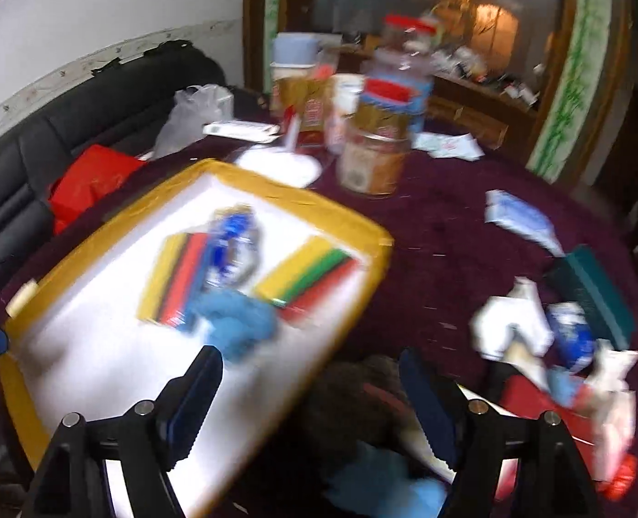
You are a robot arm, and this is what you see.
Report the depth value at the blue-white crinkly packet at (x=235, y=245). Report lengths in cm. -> 22 cm.
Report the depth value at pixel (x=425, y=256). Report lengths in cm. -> 28 cm.
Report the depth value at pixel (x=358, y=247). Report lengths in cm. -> 25 cm.
